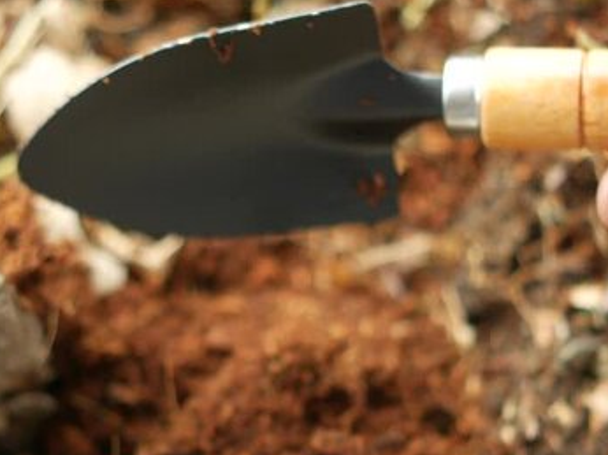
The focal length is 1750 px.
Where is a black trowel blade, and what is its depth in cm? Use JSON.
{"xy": [238, 132], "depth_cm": 38.8}
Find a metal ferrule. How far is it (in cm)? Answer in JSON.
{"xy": [463, 93], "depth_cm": 37.0}
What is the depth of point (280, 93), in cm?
38.3
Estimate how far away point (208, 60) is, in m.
0.376
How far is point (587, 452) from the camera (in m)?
0.395
